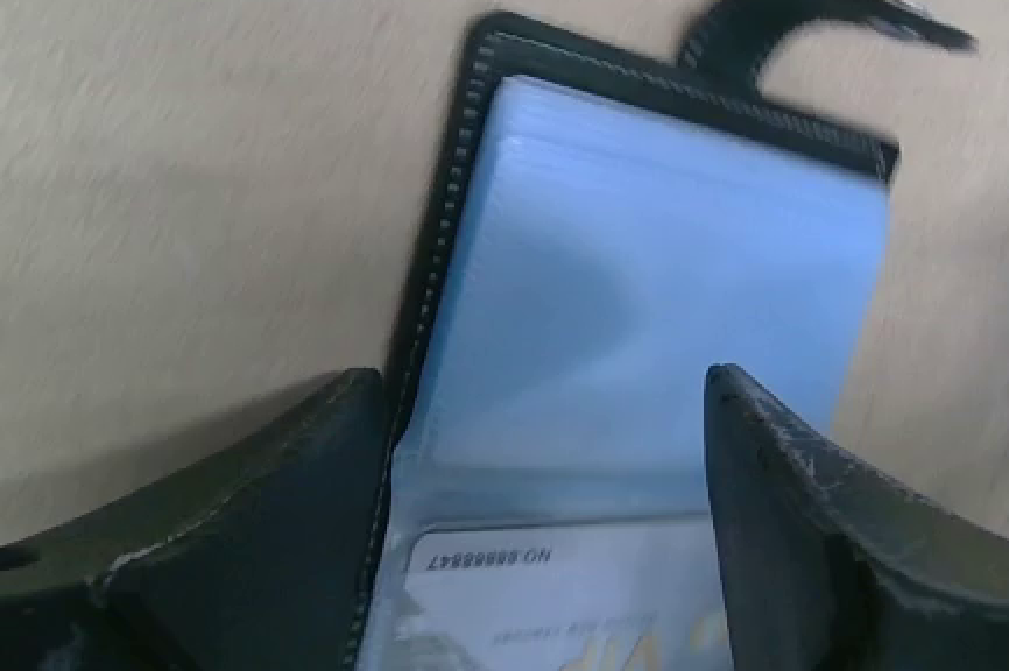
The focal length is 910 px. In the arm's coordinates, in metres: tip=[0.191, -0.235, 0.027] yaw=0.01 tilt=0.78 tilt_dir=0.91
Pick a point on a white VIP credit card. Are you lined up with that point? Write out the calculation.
White VIP credit card: at (555, 651)
Going straight down, the gripper lands at: (509, 365)
Offset right in the image ≈ 0.008 m
Offset up in the image ≈ -0.062 m
Image right, in the arm's axes = (cos(yaw), sin(yaw)) = (cos(0.01), sin(0.01)) = (1.000, 0.010)
Image up, in the arm's axes = (-sin(yaw), cos(yaw)) = (-0.010, 1.000)
Move = offset right × image right + offset up × image up = 0.008 × (1.000, 0.010) + (-0.062) × (-0.010, 1.000) = (0.009, -0.062) m
New position = tip + move = (0.191, -0.235) + (0.009, -0.062) = (0.200, -0.297) m
Distance to move = √(0.009² + (-0.062)²) = 0.063 m
Lined up (within 0.02 m)? 0.063 ≥ 0.02, so no
